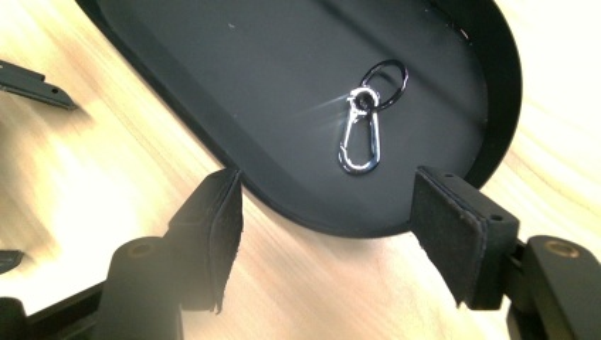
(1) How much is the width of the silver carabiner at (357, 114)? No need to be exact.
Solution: 18mm
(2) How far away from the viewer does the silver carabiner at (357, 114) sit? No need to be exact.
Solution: 178mm
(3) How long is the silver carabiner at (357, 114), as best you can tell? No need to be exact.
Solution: 50mm
